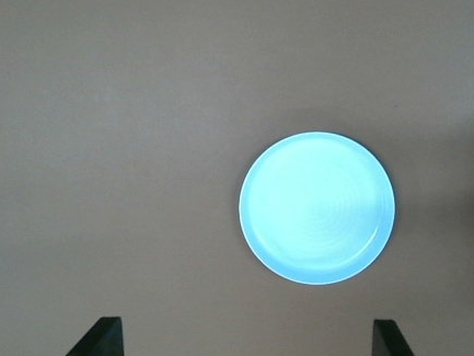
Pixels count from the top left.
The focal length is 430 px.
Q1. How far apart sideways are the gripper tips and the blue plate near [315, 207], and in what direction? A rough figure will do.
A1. 6 cm right.

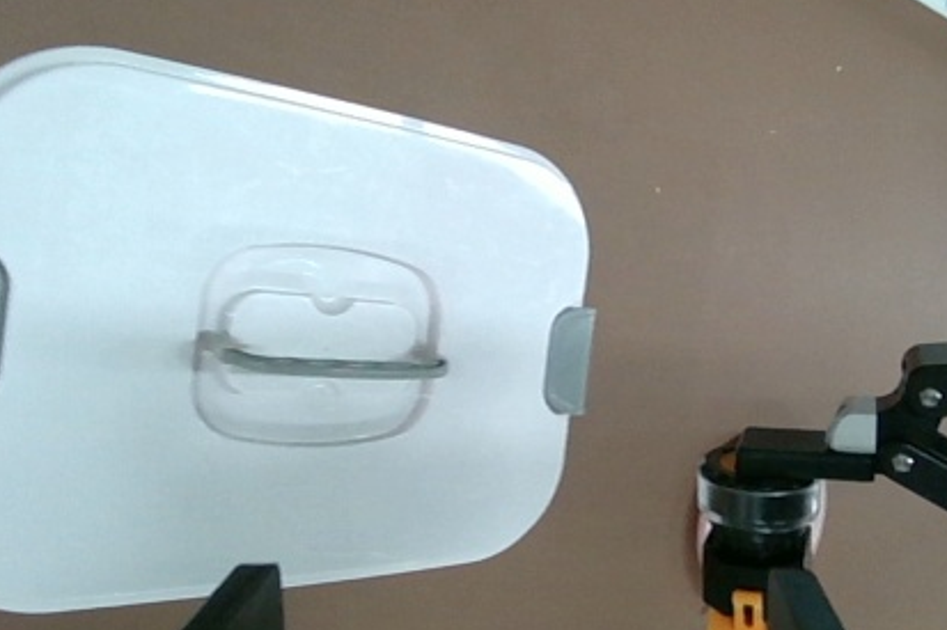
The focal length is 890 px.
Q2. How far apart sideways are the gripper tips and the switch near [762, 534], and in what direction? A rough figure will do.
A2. 7 cm right.

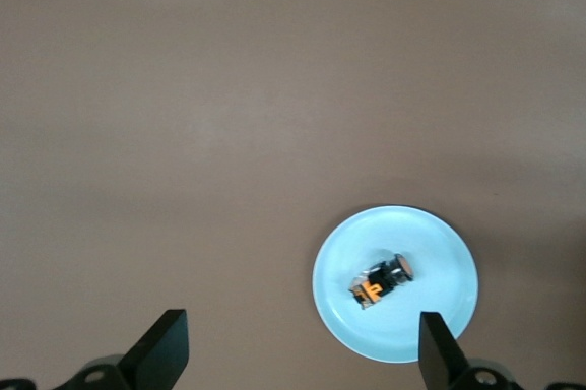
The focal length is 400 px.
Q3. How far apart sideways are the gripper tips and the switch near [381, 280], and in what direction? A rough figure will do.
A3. 7 cm right.

